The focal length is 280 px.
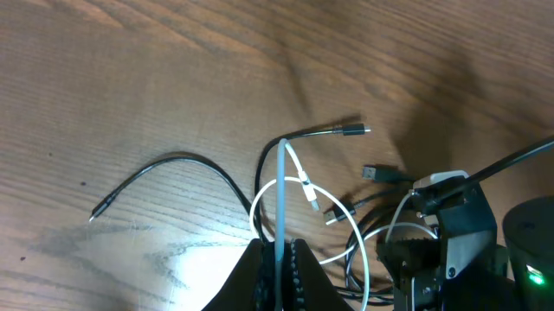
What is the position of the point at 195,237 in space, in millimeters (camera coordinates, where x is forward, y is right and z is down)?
(289, -86, 84)

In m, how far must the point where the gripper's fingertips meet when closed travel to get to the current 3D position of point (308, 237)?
0.220

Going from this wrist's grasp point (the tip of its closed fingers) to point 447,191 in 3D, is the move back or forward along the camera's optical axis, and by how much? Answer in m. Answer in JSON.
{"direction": "forward", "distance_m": 0.123}

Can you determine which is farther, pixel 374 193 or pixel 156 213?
pixel 374 193

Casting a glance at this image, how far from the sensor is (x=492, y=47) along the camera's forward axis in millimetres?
310

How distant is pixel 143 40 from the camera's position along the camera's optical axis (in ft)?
0.858

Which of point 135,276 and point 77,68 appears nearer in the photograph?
point 77,68

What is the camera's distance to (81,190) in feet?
0.884

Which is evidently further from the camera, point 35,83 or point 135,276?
point 135,276

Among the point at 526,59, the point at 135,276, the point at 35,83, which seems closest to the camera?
the point at 35,83

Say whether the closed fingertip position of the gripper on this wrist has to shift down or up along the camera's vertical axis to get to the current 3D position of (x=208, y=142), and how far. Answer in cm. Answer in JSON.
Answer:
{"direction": "up", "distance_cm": 4.7}

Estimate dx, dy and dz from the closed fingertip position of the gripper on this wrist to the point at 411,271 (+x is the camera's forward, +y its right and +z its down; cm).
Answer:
(12.5, 10.6, 5.8)

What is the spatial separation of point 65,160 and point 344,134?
275 mm

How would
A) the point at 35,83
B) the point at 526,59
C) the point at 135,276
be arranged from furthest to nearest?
the point at 526,59
the point at 135,276
the point at 35,83

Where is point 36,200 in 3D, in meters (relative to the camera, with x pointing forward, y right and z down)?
(0.265, -0.231, 0.043)

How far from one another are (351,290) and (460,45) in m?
0.299

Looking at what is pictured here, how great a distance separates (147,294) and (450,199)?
0.987 feet

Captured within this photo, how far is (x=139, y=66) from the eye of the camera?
10.39 inches

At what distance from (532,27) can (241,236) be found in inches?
15.64

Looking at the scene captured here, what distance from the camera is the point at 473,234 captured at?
0.702 ft

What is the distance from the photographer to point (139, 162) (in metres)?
0.274

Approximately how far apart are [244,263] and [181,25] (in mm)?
257

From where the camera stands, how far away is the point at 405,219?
31.9 centimetres

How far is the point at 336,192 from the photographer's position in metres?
0.304

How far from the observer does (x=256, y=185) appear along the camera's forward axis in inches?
11.37

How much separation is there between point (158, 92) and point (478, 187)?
0.950 ft

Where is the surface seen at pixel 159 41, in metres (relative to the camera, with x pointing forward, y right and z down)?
(0.264, -0.113, -0.108)
